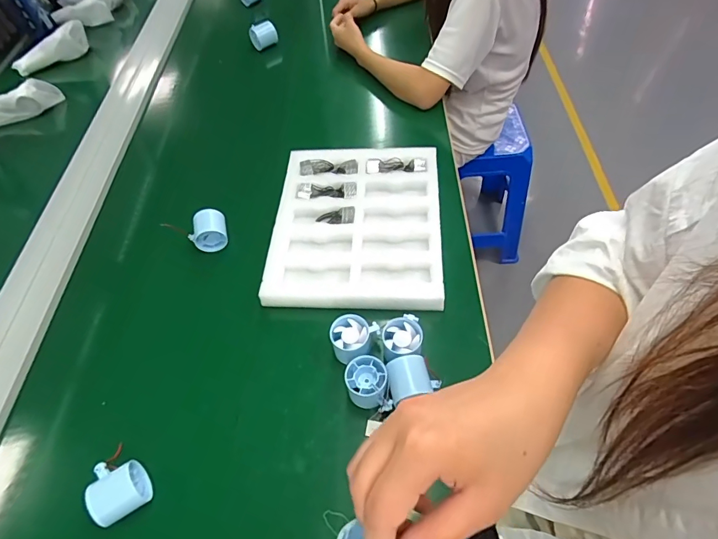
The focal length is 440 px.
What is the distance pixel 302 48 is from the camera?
3.902ft

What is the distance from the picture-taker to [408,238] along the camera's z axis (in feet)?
2.41

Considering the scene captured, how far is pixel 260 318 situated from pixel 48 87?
88.9 cm

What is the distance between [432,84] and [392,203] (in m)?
0.32

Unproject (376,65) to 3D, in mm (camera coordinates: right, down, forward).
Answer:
(40, -471, 1017)

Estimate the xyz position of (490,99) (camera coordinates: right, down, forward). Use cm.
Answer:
(33.6, -43.7, 112.6)

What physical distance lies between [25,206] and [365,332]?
43.08 inches

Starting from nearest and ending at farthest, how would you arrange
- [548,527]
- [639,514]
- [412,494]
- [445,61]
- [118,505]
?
[412,494] → [639,514] → [548,527] → [118,505] → [445,61]

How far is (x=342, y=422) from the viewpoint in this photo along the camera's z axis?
23.09 inches

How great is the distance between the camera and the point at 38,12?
4.056 ft

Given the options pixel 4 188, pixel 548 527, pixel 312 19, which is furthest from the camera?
pixel 312 19

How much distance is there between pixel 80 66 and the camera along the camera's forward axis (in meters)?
1.27

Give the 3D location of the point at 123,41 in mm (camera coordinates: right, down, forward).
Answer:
(-819, -794, 1528)

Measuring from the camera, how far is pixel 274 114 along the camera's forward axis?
1.37m

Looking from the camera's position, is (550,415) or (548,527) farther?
(548,527)

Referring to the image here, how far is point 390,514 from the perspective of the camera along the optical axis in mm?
203

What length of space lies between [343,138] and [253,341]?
0.91 metres

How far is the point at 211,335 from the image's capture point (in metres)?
0.70

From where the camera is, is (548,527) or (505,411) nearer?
(505,411)

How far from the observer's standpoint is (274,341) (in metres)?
0.68

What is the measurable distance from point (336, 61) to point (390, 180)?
0.59m

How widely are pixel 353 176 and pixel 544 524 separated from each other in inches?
24.17

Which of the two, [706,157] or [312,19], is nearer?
[706,157]
